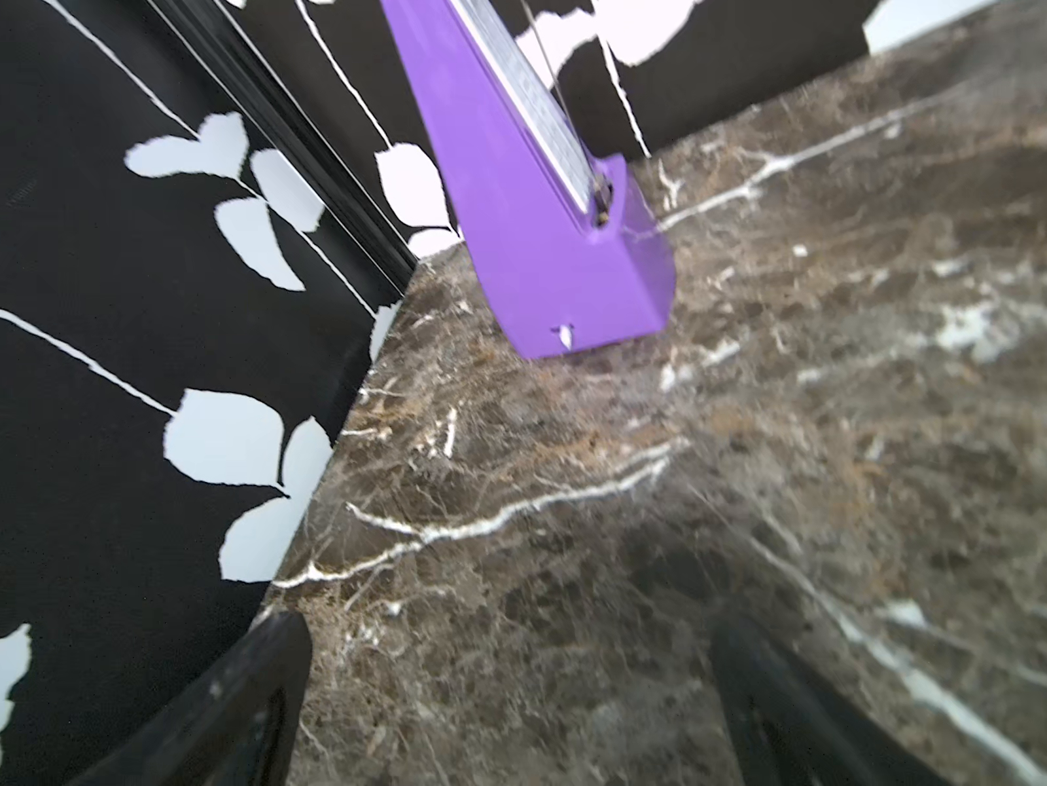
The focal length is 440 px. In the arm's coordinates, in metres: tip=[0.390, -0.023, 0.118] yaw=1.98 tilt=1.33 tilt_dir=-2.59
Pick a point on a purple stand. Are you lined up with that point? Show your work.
Purple stand: pixel (543, 239)
Going straight down, the gripper lands at: (647, 731)
Gap right in the picture ≈ 0.010 m, ignoring height (the point only appears left of the landing spot because of the viewpoint)
Gap up in the picture ≈ 0.197 m
Picture right, in the arm's axes = (cos(yaw), sin(yaw)) = (cos(1.98), sin(1.98)) = (-0.398, 0.917)
Picture up, in the arm's axes = (-sin(yaw), cos(yaw)) = (-0.917, -0.398)
Move = gap right × picture right + gap up × picture up = 0.010 × (-0.398, 0.917) + 0.197 × (-0.917, -0.398) = (-0.185, -0.069) m
Target = tip + move = (0.390, -0.023) + (-0.185, -0.069) = (0.205, -0.092) m
Distance to move = √((-0.185)² + (-0.069)²) = 0.197 m
Lined up (within 0.02 m)? 0.197 ≥ 0.02, so no
